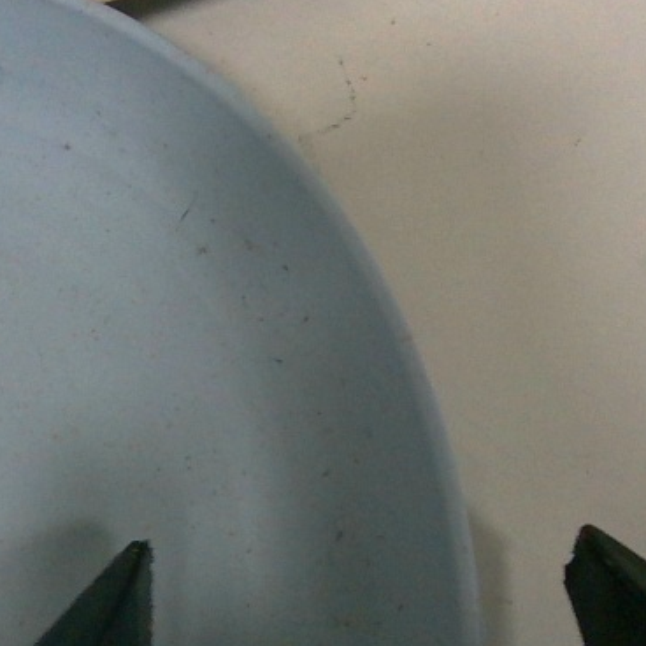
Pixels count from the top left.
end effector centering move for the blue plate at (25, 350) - Left by 5 cm and up by 2 cm
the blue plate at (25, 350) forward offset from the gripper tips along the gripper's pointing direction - 3 cm
